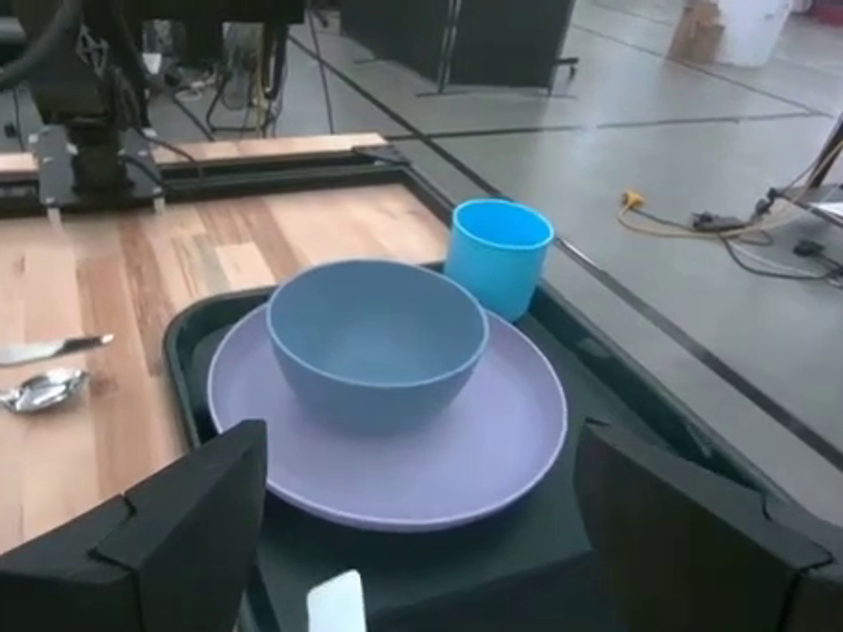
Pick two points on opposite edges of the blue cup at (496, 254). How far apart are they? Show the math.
True size ≈ 8.2 cm
Opposite edges: (450, 238), (541, 271)
Size in pixels = √((541 - 450)² + (271 - 238)²) = 97 px
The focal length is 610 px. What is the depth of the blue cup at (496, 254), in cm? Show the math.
Depth = focal length × true size / size in pixels = 610 × 8.2 / 97 = 51.6 cm
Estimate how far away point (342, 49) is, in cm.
485.9
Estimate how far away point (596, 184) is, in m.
3.13
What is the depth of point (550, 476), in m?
0.42
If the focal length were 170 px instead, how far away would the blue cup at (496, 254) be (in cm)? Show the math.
Depth = focal length × true size / size in pixels = 170 × 8.2 / 97 = 14.4 cm
